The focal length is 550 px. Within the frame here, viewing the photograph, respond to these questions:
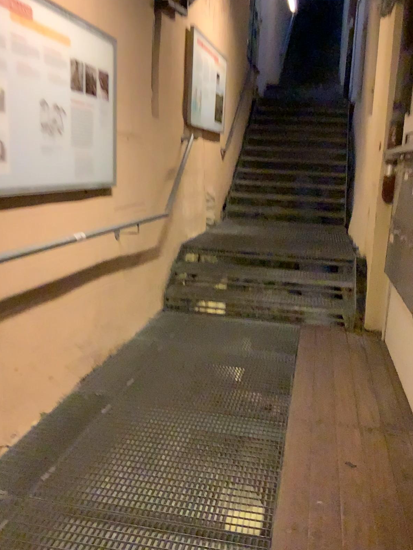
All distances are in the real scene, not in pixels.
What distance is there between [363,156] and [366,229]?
57 cm

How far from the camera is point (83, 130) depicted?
3096mm

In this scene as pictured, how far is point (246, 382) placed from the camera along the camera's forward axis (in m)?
3.33

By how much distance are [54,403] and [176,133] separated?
2.82 metres

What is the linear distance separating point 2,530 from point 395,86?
3770 millimetres

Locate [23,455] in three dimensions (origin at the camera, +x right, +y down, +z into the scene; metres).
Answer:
(-0.80, 0.78, 2.40)

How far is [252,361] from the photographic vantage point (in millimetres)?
3679

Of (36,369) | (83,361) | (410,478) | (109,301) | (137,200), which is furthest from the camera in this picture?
(137,200)

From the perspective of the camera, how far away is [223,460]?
96.8 inches

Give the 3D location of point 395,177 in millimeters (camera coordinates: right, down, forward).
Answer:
(1382, -717, 4007)

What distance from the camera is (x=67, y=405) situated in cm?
289

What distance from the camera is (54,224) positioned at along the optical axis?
284 cm

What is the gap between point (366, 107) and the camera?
4273 mm

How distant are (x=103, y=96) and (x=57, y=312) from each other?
1364 millimetres

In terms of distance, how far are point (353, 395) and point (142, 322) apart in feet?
5.80

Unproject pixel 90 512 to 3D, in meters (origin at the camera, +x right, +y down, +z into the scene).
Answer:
(-0.43, 0.88, 2.05)

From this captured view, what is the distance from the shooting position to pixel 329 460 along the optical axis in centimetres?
247

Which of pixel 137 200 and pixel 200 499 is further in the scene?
pixel 137 200

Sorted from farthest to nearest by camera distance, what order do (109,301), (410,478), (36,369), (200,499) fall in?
(109,301) → (36,369) → (410,478) → (200,499)

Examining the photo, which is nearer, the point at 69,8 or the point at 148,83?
the point at 69,8

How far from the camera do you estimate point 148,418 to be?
282 centimetres

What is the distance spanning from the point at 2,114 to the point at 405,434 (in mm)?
2394

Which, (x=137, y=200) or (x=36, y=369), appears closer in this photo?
(x=36, y=369)
